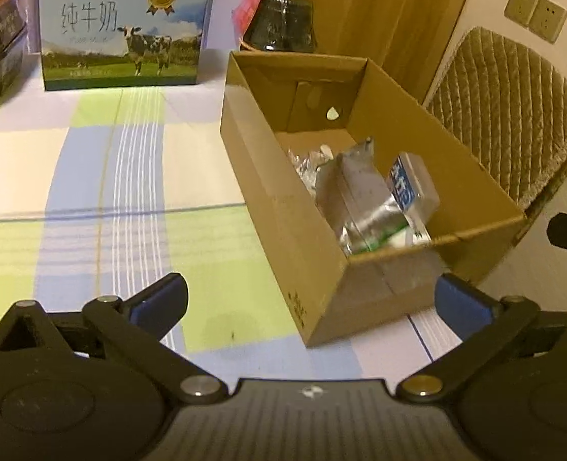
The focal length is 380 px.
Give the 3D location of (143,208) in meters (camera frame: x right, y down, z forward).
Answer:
(-0.158, -0.021, 0.408)

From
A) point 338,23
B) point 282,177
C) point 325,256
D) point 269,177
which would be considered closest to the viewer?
point 325,256

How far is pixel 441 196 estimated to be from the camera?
42.2 cm

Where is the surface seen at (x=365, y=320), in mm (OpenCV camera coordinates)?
(73, 82, 332)

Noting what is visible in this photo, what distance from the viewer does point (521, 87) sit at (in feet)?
2.182

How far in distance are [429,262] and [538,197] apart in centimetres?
62.2

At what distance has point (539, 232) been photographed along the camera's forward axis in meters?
0.744

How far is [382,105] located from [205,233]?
0.299m

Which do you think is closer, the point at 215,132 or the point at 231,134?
the point at 231,134

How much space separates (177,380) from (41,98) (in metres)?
0.617

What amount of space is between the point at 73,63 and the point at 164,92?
0.166 m

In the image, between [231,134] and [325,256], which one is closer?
[325,256]

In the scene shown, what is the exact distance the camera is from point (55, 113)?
483 mm

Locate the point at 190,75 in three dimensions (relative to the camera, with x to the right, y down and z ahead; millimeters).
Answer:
(-159, -254, 585)

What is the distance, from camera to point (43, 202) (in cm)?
37.8

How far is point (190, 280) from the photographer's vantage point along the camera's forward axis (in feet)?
1.188

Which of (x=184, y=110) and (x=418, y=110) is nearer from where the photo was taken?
(x=418, y=110)

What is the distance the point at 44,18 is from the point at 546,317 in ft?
2.106

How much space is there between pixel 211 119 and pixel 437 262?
1.302 ft

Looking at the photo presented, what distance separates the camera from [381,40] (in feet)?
2.727

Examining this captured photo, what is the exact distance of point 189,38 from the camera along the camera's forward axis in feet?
1.752

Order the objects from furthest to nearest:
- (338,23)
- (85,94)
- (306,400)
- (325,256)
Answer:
(338,23), (85,94), (325,256), (306,400)

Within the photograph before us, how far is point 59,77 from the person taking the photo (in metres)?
0.503
